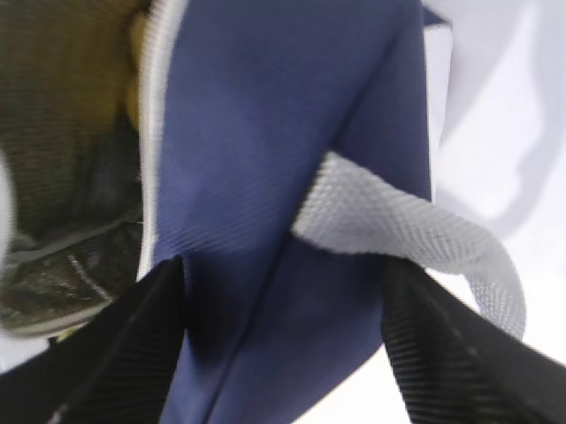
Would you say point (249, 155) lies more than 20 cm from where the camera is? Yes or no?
no
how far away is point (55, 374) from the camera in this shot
6.8 cm
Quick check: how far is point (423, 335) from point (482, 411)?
2.6 cm
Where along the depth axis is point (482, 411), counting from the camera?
6.6 cm
